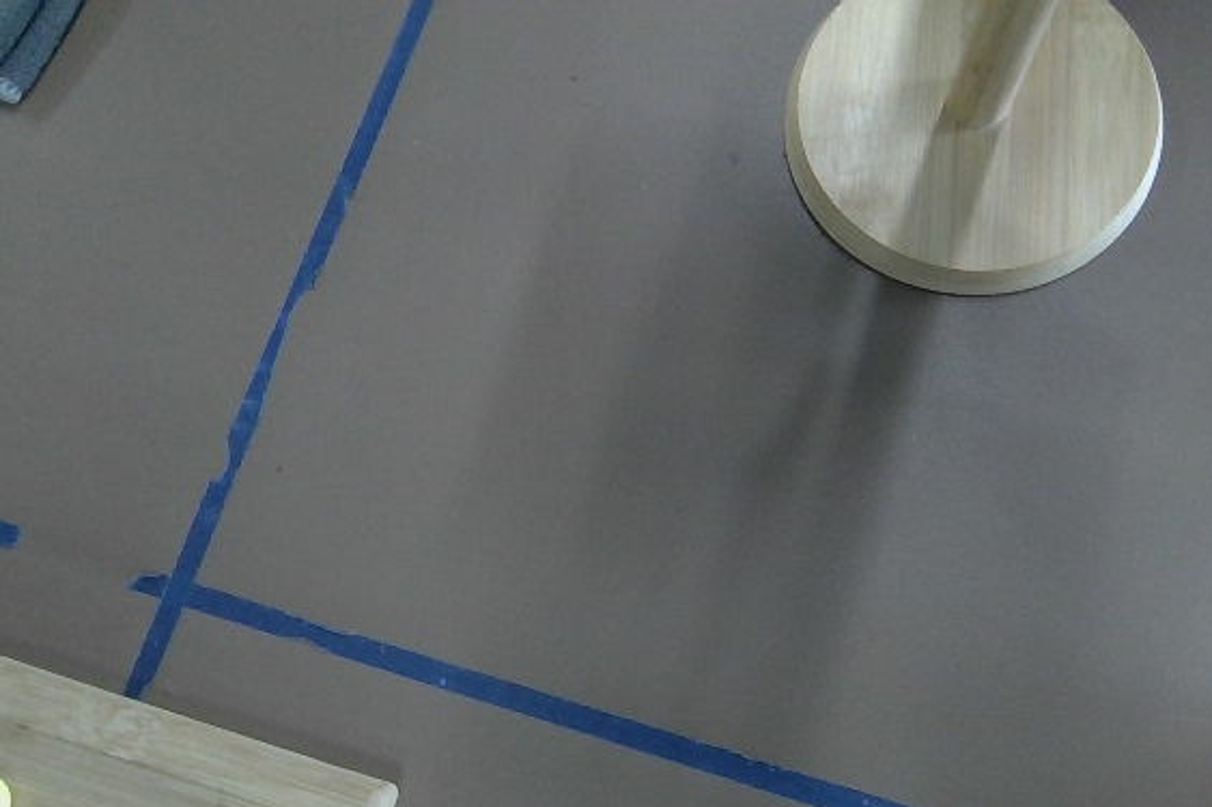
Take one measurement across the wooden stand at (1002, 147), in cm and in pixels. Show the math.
Real span ≈ 14.8 cm
Endpoints: (786, 147), (1161, 147)
Span in the image = 1161 - 786 = 375 px
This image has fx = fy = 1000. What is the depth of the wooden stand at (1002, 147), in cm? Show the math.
Depth = focal length × real span / span in the image = 1000 × 14.8 / 375 = 39.5 cm
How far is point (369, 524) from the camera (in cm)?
38.9
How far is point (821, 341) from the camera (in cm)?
39.6
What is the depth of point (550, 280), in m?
0.407
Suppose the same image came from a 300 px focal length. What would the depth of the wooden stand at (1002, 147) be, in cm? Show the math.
Depth = focal length × real span / span in the image = 300 × 14.8 / 375 = 11.8 cm
